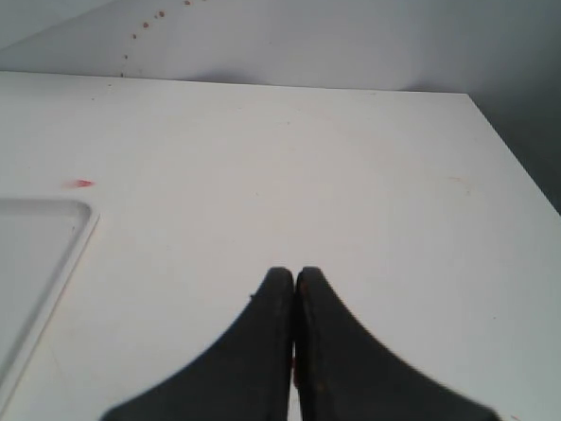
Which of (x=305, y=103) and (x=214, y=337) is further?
(x=305, y=103)

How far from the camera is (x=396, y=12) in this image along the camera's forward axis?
64.2 cm

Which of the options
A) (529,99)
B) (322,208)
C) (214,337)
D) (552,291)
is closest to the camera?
(214,337)

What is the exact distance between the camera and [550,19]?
0.63 metres

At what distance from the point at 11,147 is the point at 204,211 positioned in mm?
249

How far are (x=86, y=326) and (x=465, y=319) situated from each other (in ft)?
0.89

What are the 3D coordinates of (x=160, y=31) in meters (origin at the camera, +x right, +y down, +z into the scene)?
(-0.172, -0.256, 0.665)

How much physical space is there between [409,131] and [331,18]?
200 millimetres

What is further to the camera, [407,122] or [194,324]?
[407,122]

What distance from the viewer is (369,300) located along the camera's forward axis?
0.36m

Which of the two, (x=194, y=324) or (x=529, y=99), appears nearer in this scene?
(x=194, y=324)

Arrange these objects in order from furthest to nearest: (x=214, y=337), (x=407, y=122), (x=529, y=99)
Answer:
(x=529, y=99)
(x=407, y=122)
(x=214, y=337)

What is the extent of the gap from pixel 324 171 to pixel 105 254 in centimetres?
24.0

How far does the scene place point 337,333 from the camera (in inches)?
3.28

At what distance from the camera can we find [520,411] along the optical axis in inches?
11.41

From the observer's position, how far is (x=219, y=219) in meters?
0.43

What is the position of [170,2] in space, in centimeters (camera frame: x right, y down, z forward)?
(-15.1, -28.7, 63.9)

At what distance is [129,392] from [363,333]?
0.25 m

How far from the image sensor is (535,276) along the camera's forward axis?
0.39 meters

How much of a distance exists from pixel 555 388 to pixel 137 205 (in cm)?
36.2

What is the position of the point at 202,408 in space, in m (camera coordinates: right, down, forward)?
(-0.009, 0.024, 0.057)

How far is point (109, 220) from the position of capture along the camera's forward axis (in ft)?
1.39

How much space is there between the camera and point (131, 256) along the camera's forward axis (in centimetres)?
38.7
